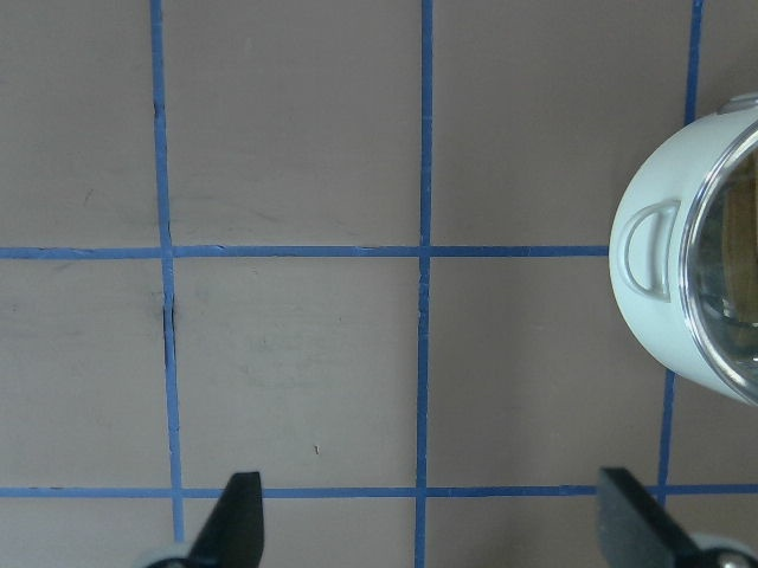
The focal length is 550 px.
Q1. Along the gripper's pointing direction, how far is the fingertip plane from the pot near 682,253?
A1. 23 cm

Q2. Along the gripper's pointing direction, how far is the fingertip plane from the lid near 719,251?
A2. 34 cm

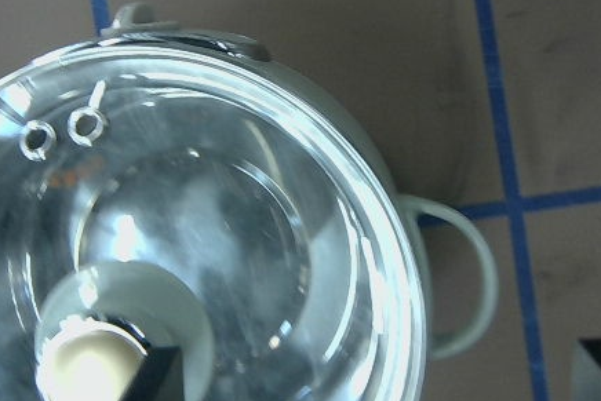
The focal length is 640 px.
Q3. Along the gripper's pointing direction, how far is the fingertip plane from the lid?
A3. 18 cm

